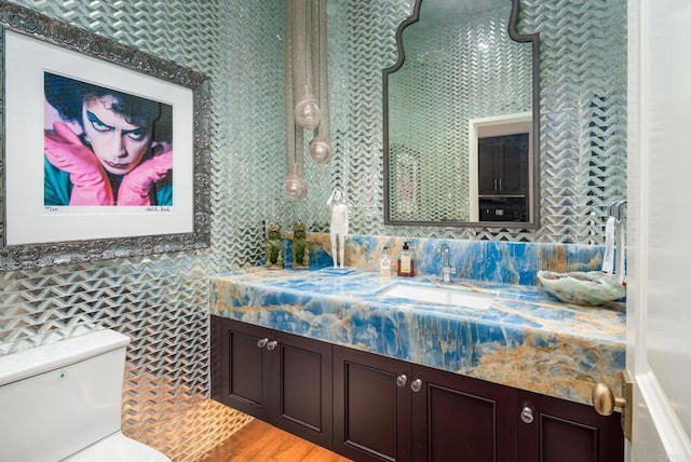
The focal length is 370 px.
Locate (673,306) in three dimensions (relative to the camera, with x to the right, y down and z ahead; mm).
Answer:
(415, 95, 463)

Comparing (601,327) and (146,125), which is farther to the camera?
(146,125)

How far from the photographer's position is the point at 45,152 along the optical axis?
53.3 inches

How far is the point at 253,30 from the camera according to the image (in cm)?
223

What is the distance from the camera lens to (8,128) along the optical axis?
1.25 metres

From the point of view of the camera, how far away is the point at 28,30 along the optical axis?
1.29 meters

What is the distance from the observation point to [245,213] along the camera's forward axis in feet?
7.30

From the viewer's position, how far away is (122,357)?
1469 millimetres

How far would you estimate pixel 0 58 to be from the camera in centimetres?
123

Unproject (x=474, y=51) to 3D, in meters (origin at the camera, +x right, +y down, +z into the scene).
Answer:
(0.65, -0.90, 1.83)

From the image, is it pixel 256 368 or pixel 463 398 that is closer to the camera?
pixel 463 398

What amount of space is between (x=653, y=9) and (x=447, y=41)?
1541 millimetres

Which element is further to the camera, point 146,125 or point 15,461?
point 146,125

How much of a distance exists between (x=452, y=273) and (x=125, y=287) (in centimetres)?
155

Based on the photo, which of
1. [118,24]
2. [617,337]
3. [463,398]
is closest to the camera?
[617,337]

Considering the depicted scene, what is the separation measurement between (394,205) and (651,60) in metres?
1.60

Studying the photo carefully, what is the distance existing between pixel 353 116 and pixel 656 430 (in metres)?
2.06

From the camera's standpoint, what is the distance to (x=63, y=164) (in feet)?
4.61

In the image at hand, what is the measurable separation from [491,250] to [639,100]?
50.7 inches

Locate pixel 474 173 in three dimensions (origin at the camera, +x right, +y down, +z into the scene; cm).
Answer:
(66, -29, 187)

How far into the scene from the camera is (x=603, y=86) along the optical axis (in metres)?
1.56

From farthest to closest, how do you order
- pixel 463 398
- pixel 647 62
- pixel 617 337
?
pixel 463 398
pixel 617 337
pixel 647 62

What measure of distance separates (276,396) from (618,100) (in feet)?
6.51
